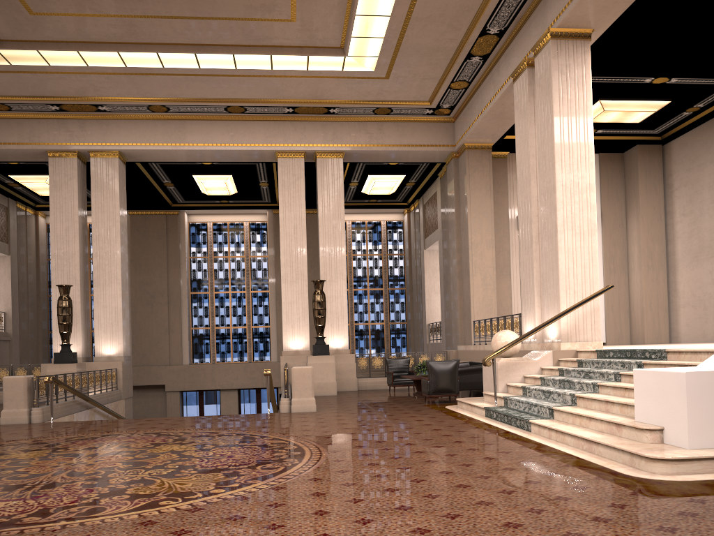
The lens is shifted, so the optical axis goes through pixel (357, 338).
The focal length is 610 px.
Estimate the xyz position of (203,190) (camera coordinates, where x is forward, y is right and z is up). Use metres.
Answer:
(19.99, -4.98, 4.80)

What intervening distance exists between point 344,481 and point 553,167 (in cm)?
745

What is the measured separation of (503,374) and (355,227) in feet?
48.5

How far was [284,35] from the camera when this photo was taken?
40.5 ft

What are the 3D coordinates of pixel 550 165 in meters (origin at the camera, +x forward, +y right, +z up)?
(10.46, 3.30, 2.94)

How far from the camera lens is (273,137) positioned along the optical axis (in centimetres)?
1606

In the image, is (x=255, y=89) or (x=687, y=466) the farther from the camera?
(x=255, y=89)

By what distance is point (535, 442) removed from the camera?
6.83 metres

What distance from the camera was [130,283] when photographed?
879 inches

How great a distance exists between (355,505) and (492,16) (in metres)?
10.5

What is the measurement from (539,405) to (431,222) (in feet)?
43.6

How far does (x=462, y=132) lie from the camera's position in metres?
15.8

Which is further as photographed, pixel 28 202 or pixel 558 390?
pixel 28 202

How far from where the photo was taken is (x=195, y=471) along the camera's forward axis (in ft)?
19.0

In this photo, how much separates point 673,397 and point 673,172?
43.1 ft

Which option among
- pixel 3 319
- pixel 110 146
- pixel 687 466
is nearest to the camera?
pixel 687 466

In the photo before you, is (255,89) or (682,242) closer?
(255,89)

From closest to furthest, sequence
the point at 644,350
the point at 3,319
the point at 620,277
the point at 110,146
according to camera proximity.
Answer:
the point at 644,350
the point at 110,146
the point at 620,277
the point at 3,319

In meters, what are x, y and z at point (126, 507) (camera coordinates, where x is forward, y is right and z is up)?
(4.50, -1.69, -1.23)

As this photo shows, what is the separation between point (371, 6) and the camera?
11.2 m

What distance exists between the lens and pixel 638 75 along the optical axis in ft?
40.1

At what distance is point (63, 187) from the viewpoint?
15632 mm

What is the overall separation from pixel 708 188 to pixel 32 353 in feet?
69.8
